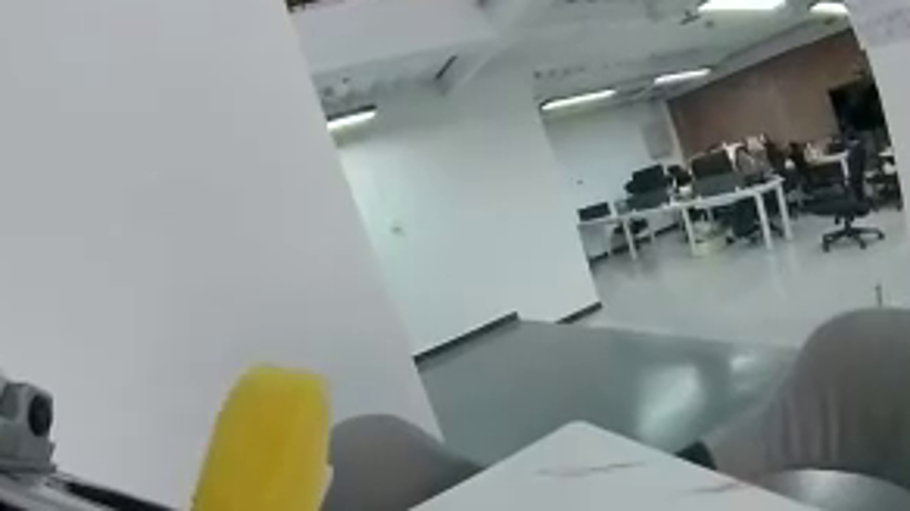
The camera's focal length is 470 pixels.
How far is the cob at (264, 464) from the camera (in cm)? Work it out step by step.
Real span: about 4.8 cm
Edge pixels: (206, 446), (329, 484)
Span in the image = sqrt((329 - 206)^2 + (484 - 446)^2) = 129 px
Distance = focal length * real span / span in the image = 470 * 4.8 / 129 = 17.5 cm
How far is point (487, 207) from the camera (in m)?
4.45
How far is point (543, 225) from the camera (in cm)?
458.3
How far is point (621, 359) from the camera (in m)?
2.97
